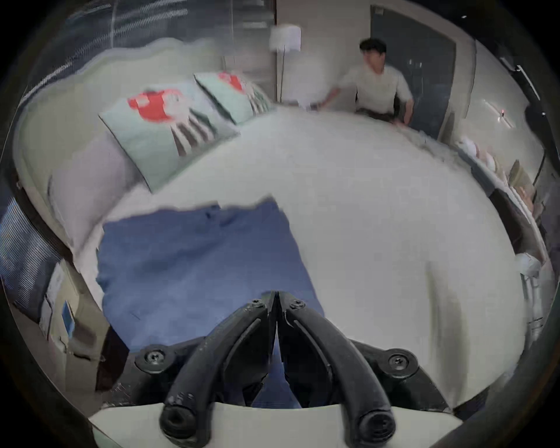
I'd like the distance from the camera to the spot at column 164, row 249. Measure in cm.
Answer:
24.4 centimetres
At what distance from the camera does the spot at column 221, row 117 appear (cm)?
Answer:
52.4 centimetres
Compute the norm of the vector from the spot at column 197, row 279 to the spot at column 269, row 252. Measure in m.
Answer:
0.118 metres
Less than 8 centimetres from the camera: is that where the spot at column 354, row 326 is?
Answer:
No
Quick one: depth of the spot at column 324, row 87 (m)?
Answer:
1.876 metres
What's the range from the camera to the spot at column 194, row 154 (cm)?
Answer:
44.8 centimetres
